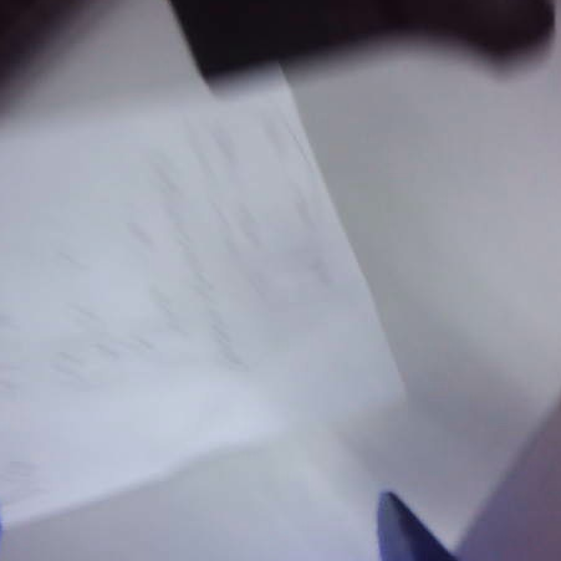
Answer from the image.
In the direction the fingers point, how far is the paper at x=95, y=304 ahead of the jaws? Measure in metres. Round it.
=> 0.20 metres along the approach axis.
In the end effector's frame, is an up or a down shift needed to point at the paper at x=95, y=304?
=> It's down in the gripper's frame.
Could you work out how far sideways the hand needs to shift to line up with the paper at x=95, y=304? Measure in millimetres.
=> It's 73 millimetres left.
